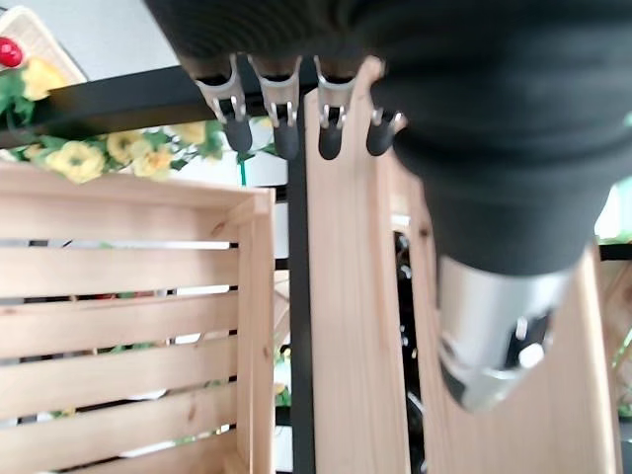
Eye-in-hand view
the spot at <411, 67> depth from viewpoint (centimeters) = 5.5
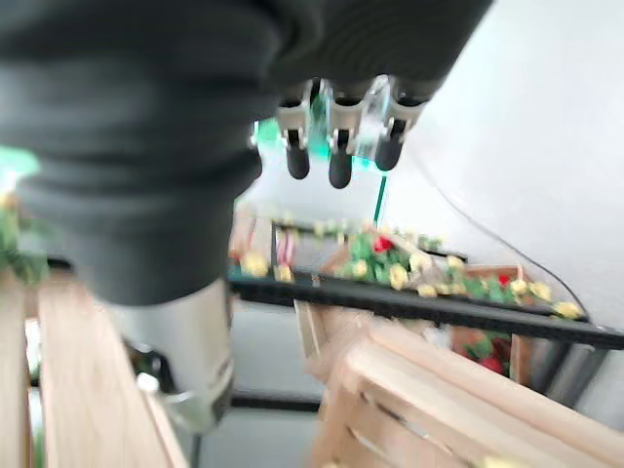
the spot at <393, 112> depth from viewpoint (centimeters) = 13.4
